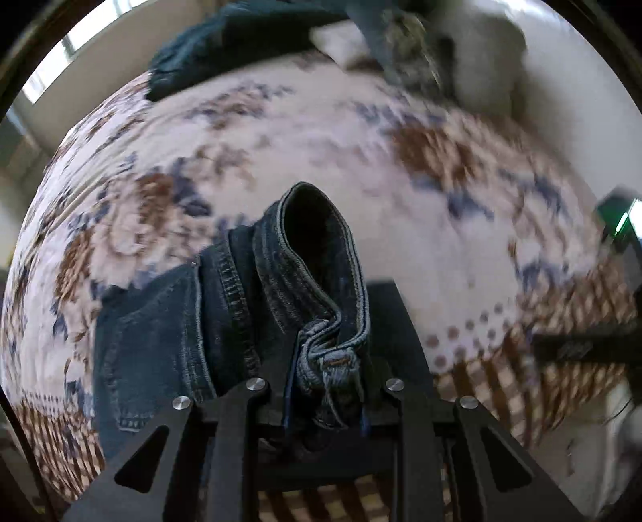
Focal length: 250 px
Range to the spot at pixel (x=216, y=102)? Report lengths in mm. About 377 mm.
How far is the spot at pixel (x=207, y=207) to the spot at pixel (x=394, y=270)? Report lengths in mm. About 217 mm.
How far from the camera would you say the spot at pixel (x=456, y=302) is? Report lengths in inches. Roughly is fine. About 7 in.
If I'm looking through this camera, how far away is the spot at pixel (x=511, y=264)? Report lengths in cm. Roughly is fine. About 20 cm.
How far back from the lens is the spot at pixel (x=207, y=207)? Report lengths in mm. About 258 mm.
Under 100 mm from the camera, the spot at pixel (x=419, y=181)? No.
